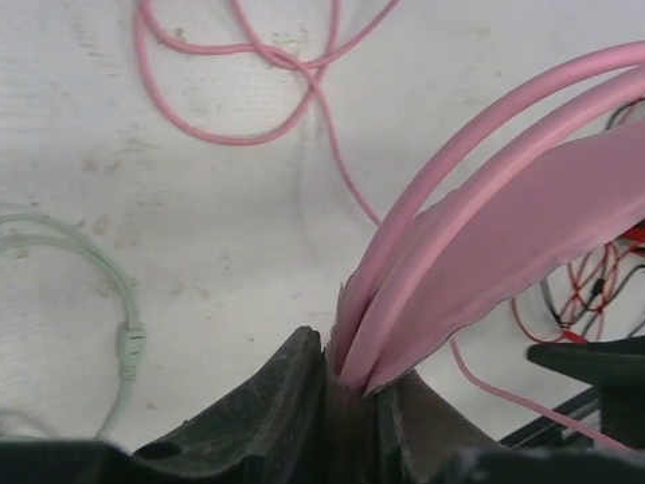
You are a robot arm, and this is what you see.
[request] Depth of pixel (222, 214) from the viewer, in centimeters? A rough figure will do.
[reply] 35 cm
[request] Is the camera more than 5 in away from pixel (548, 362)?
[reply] yes
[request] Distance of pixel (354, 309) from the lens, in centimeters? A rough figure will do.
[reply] 11 cm
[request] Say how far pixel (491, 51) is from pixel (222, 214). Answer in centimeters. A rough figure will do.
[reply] 27 cm
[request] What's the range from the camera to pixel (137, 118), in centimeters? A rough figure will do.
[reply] 32 cm
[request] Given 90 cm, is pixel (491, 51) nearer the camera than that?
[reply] yes
